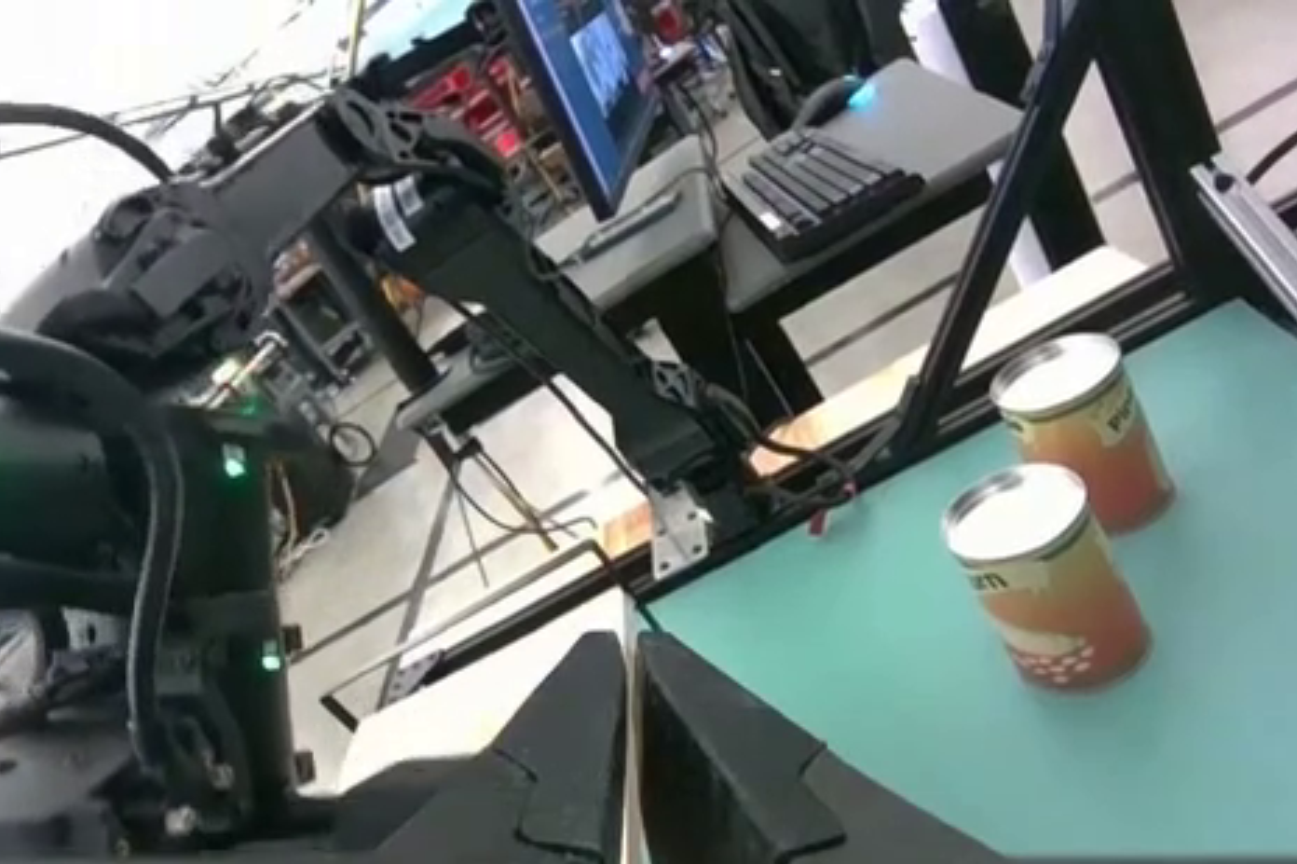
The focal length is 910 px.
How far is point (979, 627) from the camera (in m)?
0.526
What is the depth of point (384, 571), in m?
3.691
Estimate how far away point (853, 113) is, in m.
1.313
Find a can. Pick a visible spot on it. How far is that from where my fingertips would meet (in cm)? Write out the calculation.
Where the fingertips would meet: pixel (628, 670), depth ≈ 11.0 cm
Can: pixel (1018, 527), depth ≈ 43.2 cm
Ahead = object depth - fingertip depth = 43.2 - 11.0 = 32.2 cm
Right of the fingertips ≈ 21.7 cm
Down from the fingertips ≈ -1.2 cm
Straight-line distance = sqrt(ahead^2 + right^2 + down^2) = sqrt(32.2^2 + 21.7^2 + (-1.2)^2) = 38.8 cm
